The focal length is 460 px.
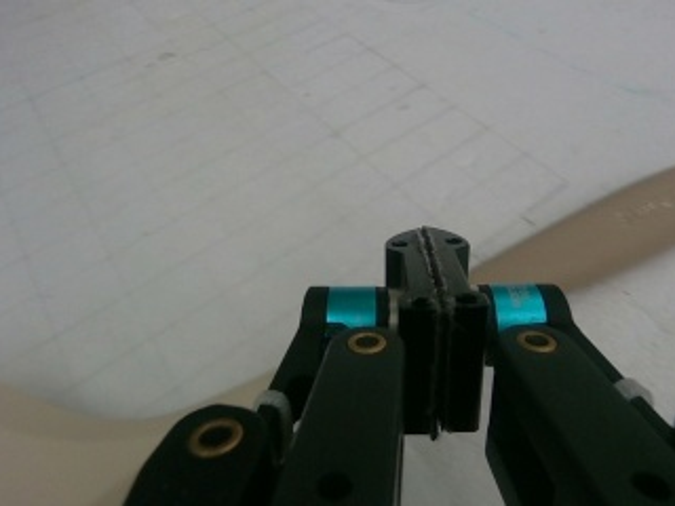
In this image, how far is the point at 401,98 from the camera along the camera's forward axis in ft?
0.645

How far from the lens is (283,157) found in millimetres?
183

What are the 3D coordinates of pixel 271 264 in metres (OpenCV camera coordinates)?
(-0.021, 0.004, 0.153)

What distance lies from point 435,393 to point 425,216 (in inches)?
3.63

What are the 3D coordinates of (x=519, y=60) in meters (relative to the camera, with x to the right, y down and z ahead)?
(0.084, -0.089, 0.204)

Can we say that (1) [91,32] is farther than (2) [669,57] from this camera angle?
Yes

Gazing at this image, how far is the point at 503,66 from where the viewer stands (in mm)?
202

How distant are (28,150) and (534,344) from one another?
218 mm

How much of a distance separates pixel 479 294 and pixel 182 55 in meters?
0.218

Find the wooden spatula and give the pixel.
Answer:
[604, 226]

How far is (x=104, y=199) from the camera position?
18.1 cm

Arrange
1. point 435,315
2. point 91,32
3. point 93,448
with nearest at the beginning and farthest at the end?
point 435,315 → point 93,448 → point 91,32

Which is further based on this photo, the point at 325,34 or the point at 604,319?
the point at 325,34

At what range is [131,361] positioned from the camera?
13.9 cm

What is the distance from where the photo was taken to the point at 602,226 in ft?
0.471

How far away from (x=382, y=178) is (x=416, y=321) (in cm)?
10.6

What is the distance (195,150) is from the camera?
191mm

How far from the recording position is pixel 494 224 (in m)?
0.152
